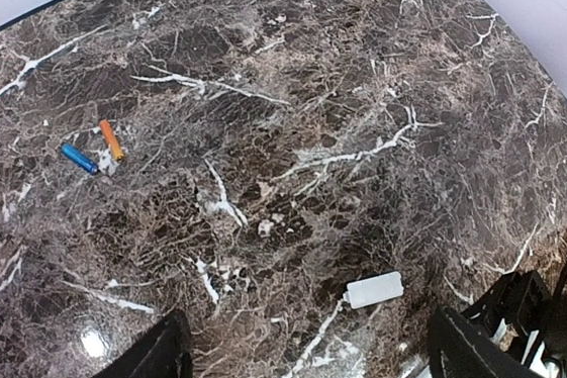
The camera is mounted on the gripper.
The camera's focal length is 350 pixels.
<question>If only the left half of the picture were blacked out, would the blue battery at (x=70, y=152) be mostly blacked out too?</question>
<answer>Yes</answer>
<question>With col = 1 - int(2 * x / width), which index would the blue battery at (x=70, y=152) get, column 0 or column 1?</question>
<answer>Column 1</answer>
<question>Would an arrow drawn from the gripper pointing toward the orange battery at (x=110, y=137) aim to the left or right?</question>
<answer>Left</answer>
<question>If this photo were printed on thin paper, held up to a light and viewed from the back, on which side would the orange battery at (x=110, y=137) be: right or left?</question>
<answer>Right</answer>
